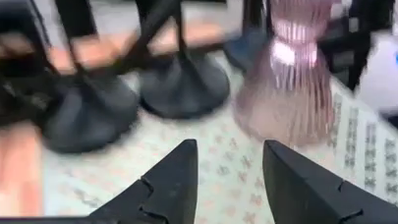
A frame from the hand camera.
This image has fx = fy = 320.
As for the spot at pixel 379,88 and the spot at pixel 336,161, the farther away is the spot at pixel 379,88.
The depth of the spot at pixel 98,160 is 19.4 cm.
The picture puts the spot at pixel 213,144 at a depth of 20.3 cm.
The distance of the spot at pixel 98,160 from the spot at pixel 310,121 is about 13.1 cm.
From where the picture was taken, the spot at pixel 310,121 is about 19.3 cm away.
